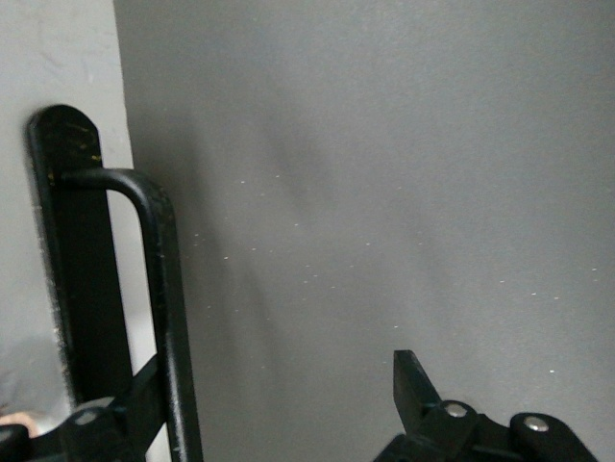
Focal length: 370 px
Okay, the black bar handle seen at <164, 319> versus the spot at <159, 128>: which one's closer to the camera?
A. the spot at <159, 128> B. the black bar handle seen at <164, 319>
B
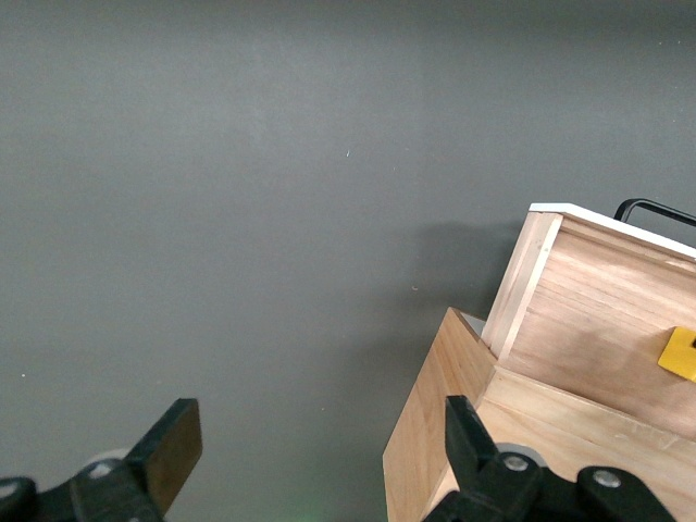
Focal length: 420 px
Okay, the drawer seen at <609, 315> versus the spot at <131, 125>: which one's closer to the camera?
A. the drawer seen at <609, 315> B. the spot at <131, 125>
A
